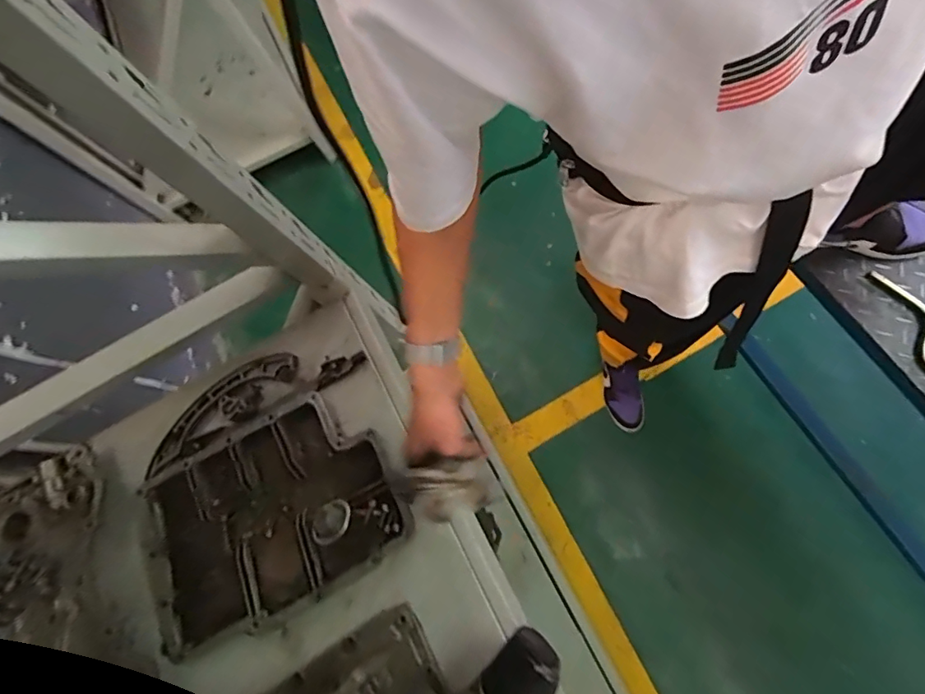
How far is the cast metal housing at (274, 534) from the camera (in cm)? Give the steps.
Edge pixels: (168, 607), (396, 493)
True size ~ 32.8 cm
Size in the image = sqrt((396 - 168)**2 + (607 - 493)**2) = 255 px
Focal length ~ 500 px
Depth = focal length * true size / size in the image = 500 * 32.8 / 255 = 64.3 cm
